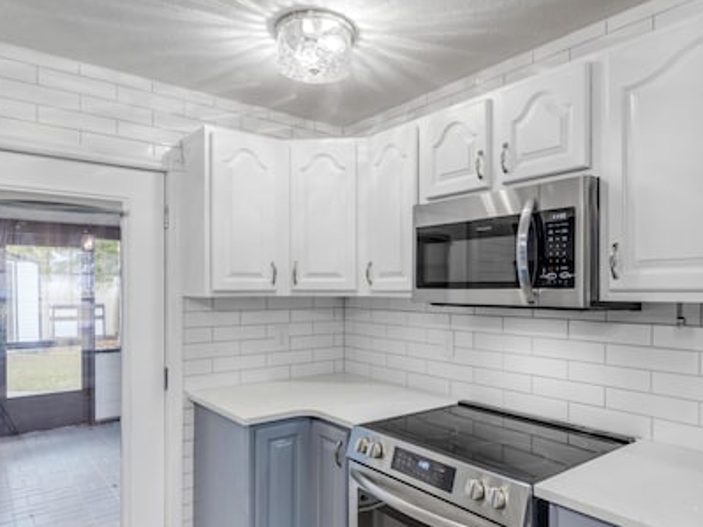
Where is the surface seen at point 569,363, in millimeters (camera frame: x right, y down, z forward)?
(876, 404, 2062)

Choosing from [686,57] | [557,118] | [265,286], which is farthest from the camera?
[265,286]

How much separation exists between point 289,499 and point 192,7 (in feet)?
6.51

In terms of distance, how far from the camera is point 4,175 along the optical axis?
90.9 inches

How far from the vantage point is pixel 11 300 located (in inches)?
91.4

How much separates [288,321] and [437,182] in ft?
4.26

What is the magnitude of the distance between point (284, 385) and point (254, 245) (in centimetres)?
80

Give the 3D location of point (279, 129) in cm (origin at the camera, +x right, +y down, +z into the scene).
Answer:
(-40, -75, 309)

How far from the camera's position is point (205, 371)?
108 inches

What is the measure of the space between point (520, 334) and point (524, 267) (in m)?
0.63

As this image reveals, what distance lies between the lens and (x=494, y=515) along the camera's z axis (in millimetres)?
1468

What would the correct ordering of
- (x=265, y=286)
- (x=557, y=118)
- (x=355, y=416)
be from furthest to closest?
(x=265, y=286) > (x=355, y=416) > (x=557, y=118)

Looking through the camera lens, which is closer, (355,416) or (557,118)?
(557,118)

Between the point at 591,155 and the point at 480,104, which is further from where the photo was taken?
the point at 480,104

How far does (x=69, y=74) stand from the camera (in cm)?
246

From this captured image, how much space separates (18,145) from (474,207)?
1895 millimetres

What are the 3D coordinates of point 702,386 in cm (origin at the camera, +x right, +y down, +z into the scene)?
(115, 41, 167)

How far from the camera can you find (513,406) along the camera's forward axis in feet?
7.47

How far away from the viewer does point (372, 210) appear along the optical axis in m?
2.58

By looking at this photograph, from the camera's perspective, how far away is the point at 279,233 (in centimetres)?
268

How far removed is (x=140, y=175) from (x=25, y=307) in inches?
30.8

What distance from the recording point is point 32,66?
238cm

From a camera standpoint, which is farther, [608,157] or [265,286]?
[265,286]
